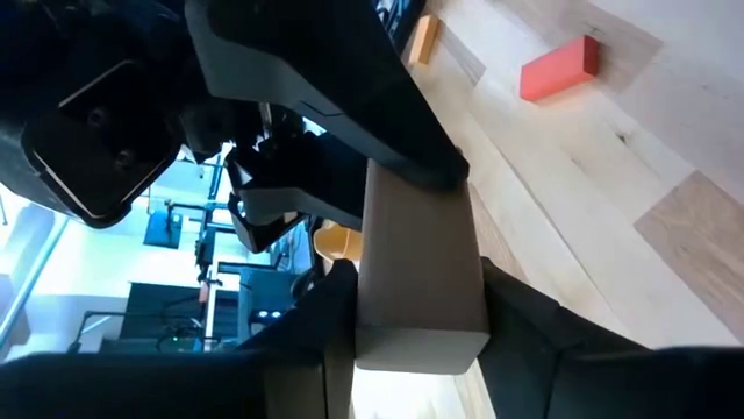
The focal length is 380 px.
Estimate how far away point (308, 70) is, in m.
0.103
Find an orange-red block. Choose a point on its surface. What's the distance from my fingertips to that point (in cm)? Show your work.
Where the fingertips would meet: at (410, 279), depth ~ 11.0 cm
Orange-red block: at (566, 68), depth ~ 28.3 cm
Ahead = object depth - fingertip depth = 28.3 - 11.0 = 17.3 cm
Right of the fingertips ~ 13.5 cm
Down from the fingertips ~ -12.9 cm
Straight-line distance = sqrt(ahead**2 + right**2 + down**2) = sqrt(17.3**2 + 13.5**2 + (-12.9)**2) = 25.5 cm
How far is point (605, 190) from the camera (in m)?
0.258
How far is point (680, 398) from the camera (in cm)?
3.8
